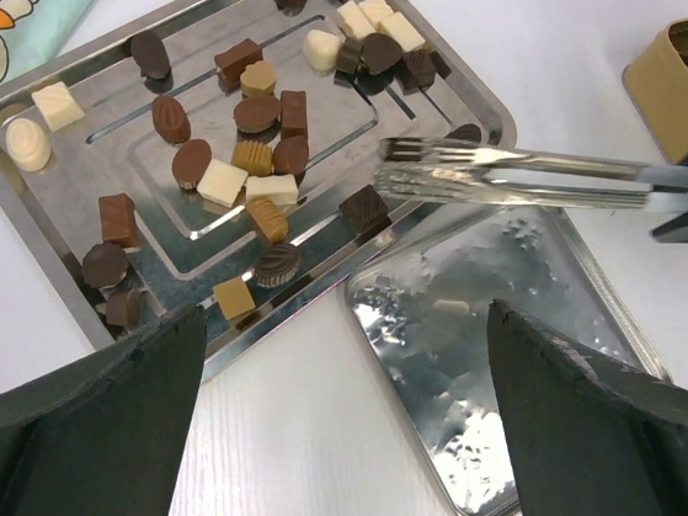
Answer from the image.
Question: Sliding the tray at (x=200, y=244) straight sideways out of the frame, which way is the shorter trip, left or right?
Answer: left

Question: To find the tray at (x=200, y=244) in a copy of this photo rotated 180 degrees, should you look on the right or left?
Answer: right

